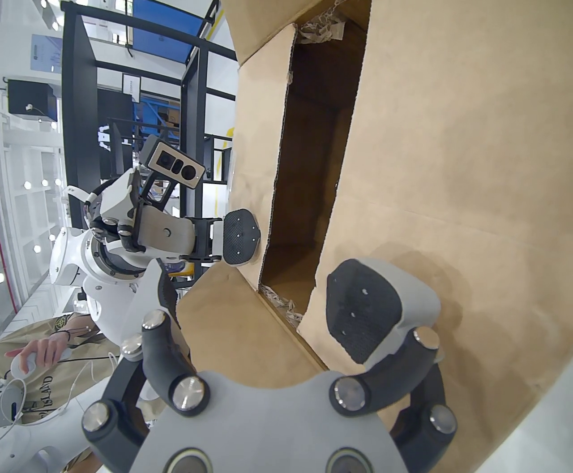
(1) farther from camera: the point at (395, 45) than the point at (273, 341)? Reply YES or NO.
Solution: NO
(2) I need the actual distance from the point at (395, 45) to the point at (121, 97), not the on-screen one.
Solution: approximately 347.6 cm
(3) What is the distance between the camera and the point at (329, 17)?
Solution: approximately 13.3 cm
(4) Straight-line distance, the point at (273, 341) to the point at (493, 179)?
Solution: approximately 17.6 cm
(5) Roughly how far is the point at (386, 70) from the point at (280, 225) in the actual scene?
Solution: approximately 26.5 cm
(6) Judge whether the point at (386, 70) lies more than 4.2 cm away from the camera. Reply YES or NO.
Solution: YES
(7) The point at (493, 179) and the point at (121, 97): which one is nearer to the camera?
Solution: the point at (493, 179)
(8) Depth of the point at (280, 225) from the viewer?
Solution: approximately 34.5 cm
